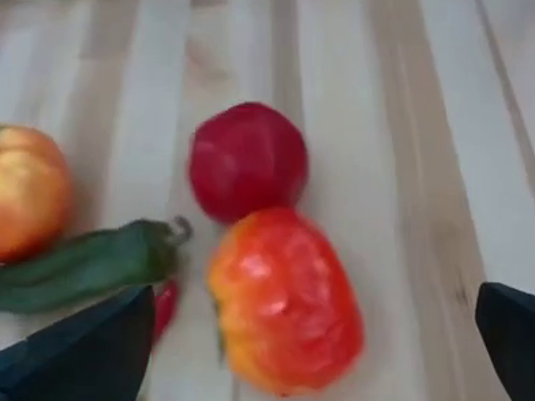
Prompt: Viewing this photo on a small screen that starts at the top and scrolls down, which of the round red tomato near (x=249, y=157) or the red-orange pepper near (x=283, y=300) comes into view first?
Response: the round red tomato

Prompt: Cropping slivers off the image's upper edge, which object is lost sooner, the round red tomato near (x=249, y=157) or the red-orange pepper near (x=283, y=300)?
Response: the round red tomato

